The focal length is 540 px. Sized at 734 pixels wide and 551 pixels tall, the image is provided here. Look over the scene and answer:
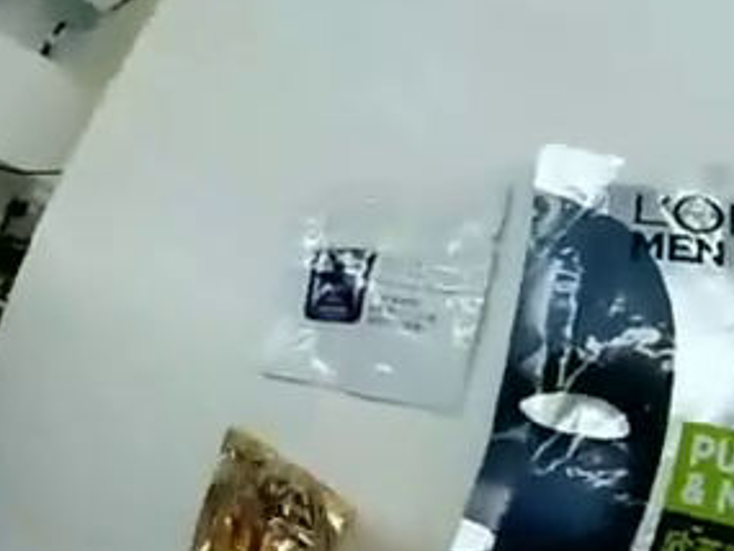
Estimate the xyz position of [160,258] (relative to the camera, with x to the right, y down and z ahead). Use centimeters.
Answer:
(-8.5, -0.9, 21.7)

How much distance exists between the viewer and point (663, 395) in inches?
3.94

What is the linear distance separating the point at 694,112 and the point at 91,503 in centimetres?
24.7

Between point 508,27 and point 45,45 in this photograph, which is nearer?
point 508,27

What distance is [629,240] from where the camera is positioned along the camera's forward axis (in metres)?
0.119

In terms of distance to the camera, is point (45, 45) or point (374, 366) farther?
point (45, 45)

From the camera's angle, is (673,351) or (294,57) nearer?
(673,351)

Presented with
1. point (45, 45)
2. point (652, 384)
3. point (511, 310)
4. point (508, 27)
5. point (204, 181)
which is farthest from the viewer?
point (45, 45)

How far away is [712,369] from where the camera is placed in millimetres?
98

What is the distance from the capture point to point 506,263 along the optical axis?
0.460 ft

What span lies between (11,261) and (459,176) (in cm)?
56.0

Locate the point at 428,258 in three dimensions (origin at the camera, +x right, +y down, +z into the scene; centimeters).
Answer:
(1.7, -0.5, 15.2)

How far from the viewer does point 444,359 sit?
0.451ft

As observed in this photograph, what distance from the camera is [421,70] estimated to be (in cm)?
18.8

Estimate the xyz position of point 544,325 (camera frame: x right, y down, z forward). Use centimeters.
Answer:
(4.1, 1.0, 12.1)

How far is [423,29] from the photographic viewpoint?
198mm

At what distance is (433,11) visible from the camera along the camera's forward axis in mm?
200

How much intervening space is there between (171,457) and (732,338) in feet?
0.554

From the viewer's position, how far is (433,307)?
145 mm

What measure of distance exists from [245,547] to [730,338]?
0.129 metres

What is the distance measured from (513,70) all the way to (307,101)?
8.3 cm

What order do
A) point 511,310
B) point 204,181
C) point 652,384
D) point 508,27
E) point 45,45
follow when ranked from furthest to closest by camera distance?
point 45,45, point 204,181, point 508,27, point 511,310, point 652,384
